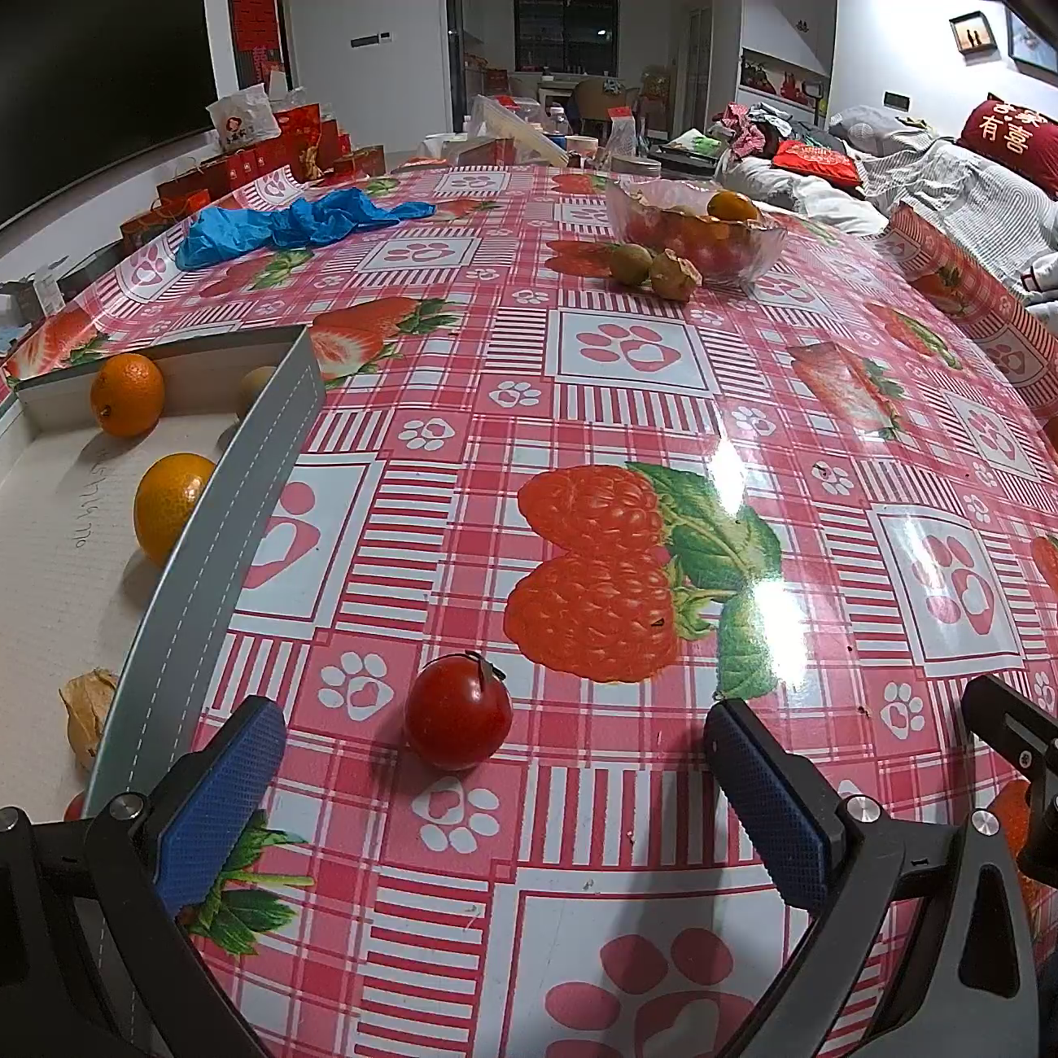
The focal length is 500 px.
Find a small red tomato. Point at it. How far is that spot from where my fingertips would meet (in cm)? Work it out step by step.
Where the fingertips would meet: at (491, 688), depth ≈ 13.1 cm
Small red tomato: at (457, 703), depth ≈ 9.8 cm
Ahead = object depth − fingertip depth = 9.8 − 13.1 = -3.3 cm
Right of the fingertips ≈ -0.7 cm
Down from the fingertips ≈ -0.5 cm
Straight-line distance = √(ahead² + right² + down²) = √((-3.3)² + (-0.7)² + (-0.5)²) = 3.4 cm
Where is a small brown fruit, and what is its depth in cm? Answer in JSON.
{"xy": [630, 262], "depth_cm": 24.2}
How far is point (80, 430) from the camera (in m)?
0.193
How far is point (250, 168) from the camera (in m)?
1.359
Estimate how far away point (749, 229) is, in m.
0.223
